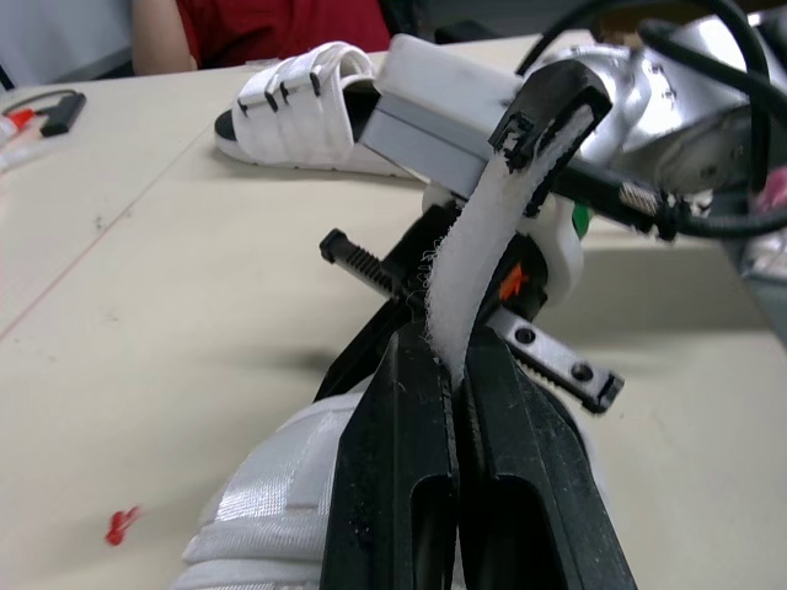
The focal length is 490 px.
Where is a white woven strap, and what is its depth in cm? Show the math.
Pixel: (290, 117)
Opposite edges: (303, 55), (303, 164)
Span in pixels = 164 - 55 = 109 px
Physical span ≈ 7.6 cm
Depth = focal length · physical span / span in pixels = 490 · 7.6 / 109 = 34.2 cm
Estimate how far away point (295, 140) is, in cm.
35.8
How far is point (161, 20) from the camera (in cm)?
81.5
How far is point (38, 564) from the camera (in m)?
0.170
